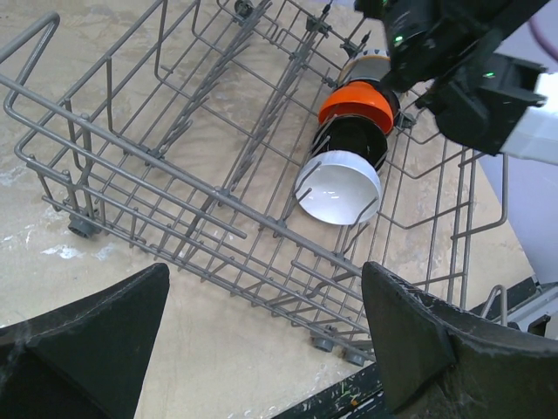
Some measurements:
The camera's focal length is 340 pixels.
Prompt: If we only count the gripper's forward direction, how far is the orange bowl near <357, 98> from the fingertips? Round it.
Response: Around 36 cm forward.

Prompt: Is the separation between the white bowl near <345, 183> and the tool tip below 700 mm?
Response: Yes.

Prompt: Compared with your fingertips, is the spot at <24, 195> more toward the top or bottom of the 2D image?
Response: The spot at <24, 195> is closer to the top edge than the fingertips.

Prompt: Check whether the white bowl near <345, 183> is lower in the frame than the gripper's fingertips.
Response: No.

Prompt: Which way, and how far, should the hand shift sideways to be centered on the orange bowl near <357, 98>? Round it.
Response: It's 12 cm right.

